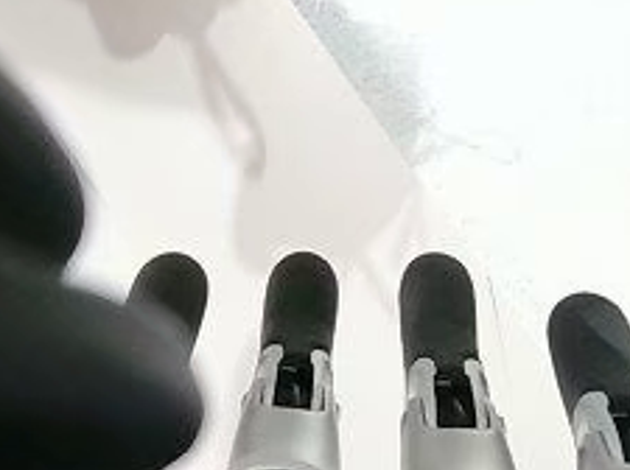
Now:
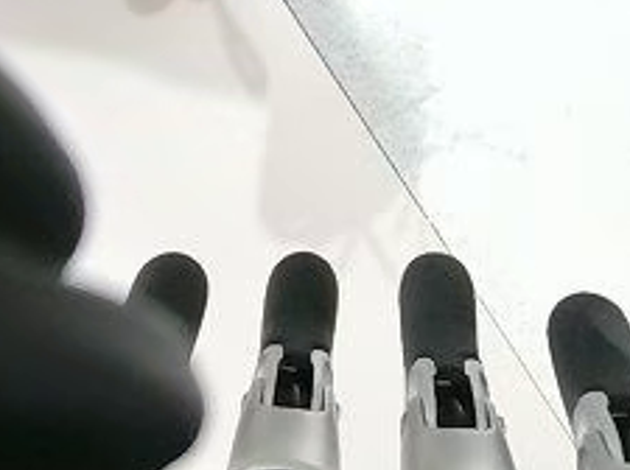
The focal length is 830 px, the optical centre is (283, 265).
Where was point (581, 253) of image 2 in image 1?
[604, 251]
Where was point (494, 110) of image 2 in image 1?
[515, 115]
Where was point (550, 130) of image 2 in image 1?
[572, 132]
